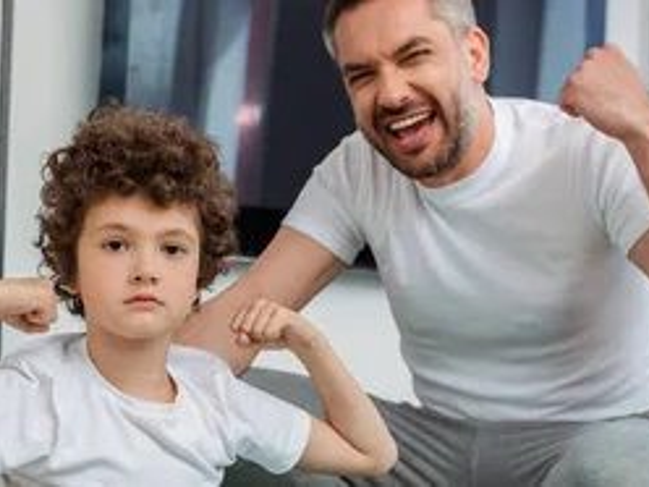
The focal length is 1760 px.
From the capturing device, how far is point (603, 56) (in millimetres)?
1909

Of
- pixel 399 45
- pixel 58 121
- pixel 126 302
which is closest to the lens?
pixel 126 302

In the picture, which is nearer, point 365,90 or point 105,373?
point 105,373

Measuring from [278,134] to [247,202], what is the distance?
0.15 meters

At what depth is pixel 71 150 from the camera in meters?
1.74

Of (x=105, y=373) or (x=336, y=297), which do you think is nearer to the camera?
(x=105, y=373)

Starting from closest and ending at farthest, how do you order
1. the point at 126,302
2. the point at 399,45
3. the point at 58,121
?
the point at 126,302 < the point at 399,45 < the point at 58,121

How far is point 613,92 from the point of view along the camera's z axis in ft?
6.09

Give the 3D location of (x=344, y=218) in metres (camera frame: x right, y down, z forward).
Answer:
(0.02, -0.03, 2.20)

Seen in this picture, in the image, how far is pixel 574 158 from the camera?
205 centimetres

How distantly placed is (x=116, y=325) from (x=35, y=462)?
0.47 ft

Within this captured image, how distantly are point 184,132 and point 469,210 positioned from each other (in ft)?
1.47

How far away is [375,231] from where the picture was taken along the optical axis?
217 cm

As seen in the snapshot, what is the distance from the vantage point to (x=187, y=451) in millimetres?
1659

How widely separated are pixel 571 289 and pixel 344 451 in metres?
0.40

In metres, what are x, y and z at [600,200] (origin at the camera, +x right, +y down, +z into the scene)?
(0.31, -0.05, 1.99)

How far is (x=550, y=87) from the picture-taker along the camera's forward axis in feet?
12.3

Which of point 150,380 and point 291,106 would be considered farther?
point 291,106

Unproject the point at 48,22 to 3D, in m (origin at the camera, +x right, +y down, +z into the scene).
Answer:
(-0.53, -0.42, 3.37)

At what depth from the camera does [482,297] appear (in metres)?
2.07

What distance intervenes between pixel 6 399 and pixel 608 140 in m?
0.78

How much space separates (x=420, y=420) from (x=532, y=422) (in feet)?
0.45

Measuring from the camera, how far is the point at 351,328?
360 centimetres
